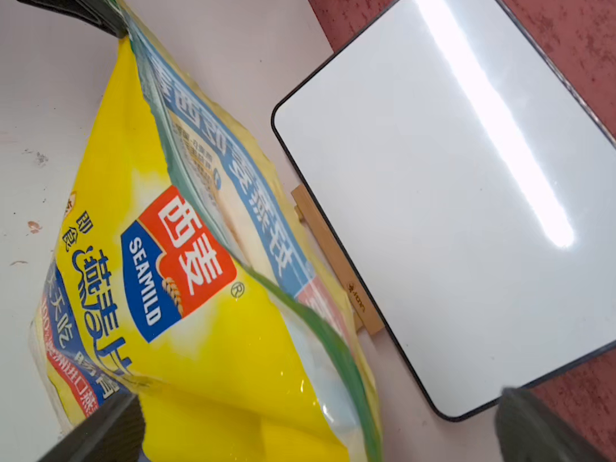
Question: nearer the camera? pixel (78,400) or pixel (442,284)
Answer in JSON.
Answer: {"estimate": "pixel (78,400)"}

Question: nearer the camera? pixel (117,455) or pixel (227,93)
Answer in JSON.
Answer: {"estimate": "pixel (117,455)"}

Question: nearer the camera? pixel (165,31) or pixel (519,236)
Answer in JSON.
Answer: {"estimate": "pixel (519,236)"}

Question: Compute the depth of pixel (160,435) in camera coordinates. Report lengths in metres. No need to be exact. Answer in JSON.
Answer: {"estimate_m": 0.23}

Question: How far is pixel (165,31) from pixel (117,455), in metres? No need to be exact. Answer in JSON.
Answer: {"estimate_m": 0.61}

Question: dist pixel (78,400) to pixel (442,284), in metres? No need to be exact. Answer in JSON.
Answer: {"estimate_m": 0.35}

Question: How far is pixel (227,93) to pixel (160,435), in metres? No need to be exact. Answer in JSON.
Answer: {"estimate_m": 0.47}

